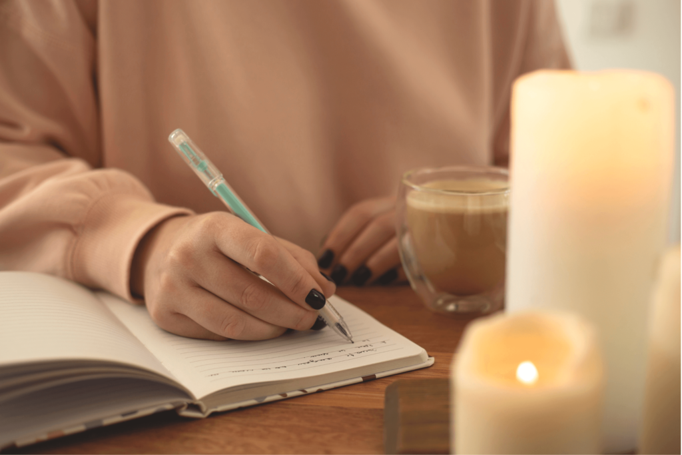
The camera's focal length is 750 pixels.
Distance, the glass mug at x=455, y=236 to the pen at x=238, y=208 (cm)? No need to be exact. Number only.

12

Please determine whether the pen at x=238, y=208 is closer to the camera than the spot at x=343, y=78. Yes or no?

yes

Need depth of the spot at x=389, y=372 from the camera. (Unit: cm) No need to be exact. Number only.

34

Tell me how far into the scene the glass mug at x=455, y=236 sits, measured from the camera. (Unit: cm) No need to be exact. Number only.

39

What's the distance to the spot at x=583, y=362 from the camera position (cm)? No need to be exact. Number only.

22

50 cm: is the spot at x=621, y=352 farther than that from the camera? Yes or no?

no

